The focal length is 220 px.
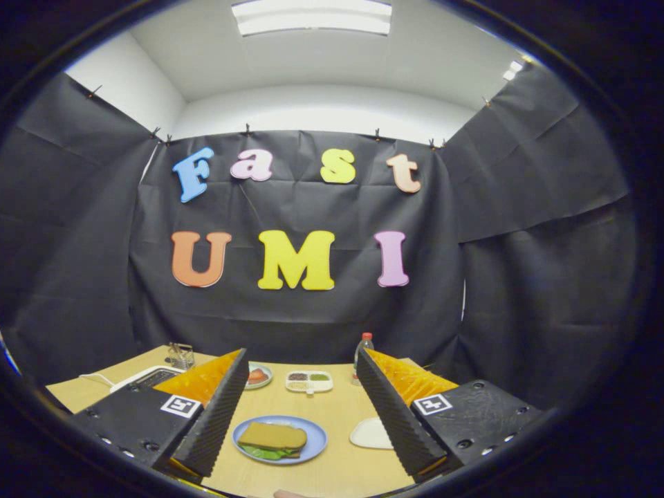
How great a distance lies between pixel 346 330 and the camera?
3.273 feet

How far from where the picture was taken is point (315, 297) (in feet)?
3.320

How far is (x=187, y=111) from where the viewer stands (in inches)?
47.78

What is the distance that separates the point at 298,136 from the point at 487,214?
3.826 feet

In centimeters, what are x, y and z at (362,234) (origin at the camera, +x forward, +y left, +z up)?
(110.9, -15.5, 8.5)

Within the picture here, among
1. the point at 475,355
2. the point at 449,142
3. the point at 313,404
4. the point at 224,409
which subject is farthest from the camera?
the point at 449,142

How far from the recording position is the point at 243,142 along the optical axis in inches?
44.57

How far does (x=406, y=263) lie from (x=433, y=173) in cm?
66.9

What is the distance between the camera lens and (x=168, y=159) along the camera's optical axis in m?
1.005

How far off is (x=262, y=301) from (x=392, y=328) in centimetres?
66.5

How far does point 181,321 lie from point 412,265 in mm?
1208

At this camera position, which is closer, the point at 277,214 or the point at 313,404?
the point at 313,404

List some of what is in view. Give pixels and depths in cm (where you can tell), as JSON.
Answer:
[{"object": "blue plate", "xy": [313, 446]}, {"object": "white tray", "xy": [371, 434]}, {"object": "desk", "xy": [337, 470]}, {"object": "bread slice", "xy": [273, 436]}, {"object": "bottle", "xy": [368, 340], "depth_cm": 66.2}, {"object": "divided dish", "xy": [309, 381], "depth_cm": 64.1}]

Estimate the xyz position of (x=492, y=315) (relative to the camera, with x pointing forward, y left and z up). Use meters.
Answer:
(0.810, -0.780, -0.348)

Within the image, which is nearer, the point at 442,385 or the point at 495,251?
the point at 442,385

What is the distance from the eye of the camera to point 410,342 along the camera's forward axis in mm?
1034

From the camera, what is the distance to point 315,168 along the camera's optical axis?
1141 mm

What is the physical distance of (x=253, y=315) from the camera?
93.9 cm
